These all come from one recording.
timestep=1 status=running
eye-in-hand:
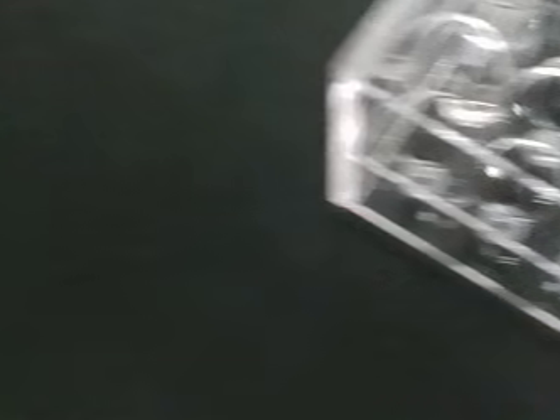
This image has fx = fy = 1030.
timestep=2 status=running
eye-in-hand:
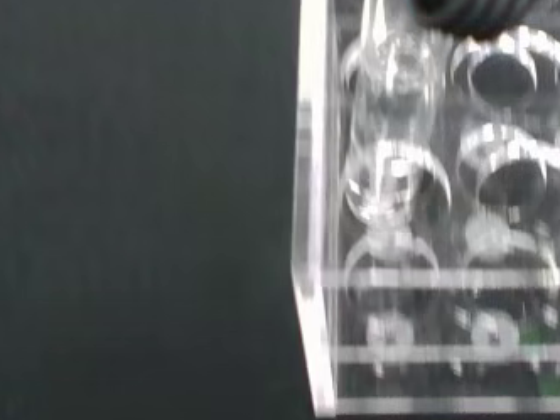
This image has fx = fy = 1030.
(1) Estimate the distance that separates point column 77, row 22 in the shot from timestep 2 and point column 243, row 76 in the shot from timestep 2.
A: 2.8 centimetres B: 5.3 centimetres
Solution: B
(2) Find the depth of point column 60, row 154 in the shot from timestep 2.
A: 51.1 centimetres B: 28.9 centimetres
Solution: B
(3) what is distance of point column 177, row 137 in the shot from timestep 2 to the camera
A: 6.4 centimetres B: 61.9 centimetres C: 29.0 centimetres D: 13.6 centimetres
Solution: C
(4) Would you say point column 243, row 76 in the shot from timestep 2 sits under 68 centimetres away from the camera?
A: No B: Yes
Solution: B
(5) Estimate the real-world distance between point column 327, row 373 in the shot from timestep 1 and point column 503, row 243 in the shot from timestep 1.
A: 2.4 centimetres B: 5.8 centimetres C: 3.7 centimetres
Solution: B
